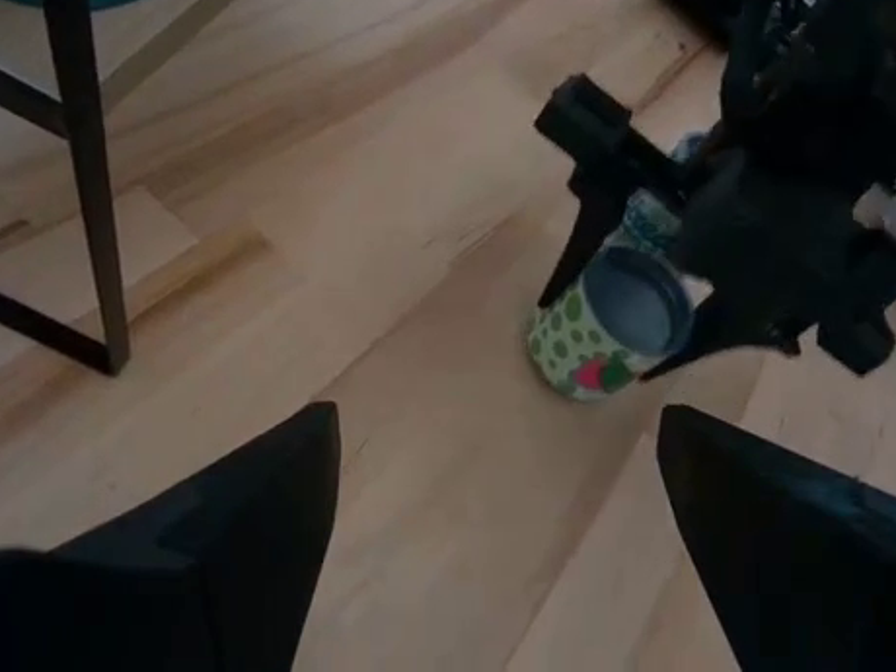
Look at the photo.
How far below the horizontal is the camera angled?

Roughly 55°

